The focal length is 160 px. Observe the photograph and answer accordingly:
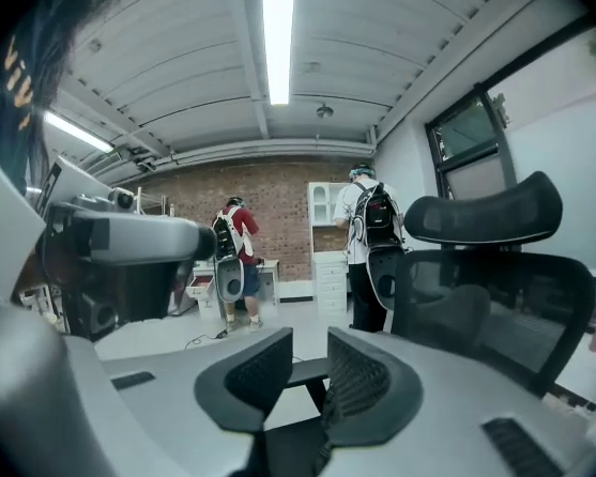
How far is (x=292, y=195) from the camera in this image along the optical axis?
8.539 ft

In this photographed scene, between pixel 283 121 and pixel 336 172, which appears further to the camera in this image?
pixel 336 172

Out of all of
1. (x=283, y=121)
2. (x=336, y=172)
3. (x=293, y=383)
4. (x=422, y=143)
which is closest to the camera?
(x=293, y=383)

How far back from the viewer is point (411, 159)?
1706 millimetres

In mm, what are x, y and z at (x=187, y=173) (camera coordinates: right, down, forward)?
(-1955, -1158, 2502)

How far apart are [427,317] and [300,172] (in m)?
2.64

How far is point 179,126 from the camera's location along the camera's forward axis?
1872mm

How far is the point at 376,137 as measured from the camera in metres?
2.24

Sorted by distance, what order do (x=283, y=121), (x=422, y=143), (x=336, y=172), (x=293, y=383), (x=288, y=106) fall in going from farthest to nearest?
(x=336, y=172) > (x=283, y=121) > (x=288, y=106) > (x=422, y=143) > (x=293, y=383)

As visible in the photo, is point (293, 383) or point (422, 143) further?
point (422, 143)

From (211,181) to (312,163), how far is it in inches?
68.59

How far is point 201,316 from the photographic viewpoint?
198.3 cm

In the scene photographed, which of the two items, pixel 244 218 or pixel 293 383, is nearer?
pixel 293 383

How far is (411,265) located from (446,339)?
0.768 ft

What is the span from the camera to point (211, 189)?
8.295 feet

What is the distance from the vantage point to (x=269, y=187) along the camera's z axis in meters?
2.58

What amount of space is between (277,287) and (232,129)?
2484 mm

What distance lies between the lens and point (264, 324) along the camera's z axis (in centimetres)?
183.8

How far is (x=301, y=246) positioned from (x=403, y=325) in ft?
7.36

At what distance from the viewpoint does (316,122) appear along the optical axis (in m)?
2.21

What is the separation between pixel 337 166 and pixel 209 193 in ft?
7.28

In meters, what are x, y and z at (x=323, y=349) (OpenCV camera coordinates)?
(0.234, 1.055, 1.333)

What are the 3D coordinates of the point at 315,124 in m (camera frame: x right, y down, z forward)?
(0.246, -1.796, 2.260)
